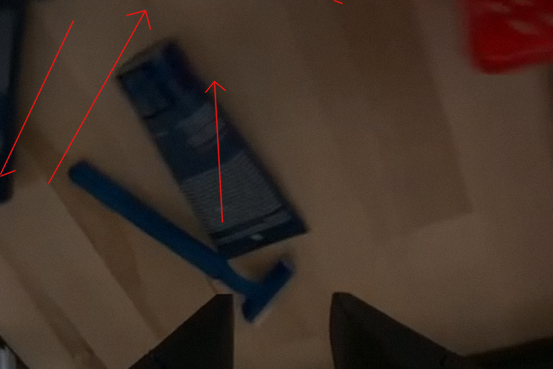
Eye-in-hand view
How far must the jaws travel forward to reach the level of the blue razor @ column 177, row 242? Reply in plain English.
Roughly 4.4in ahead of the tips.
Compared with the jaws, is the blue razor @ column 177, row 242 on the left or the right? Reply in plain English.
From what I can see, left.
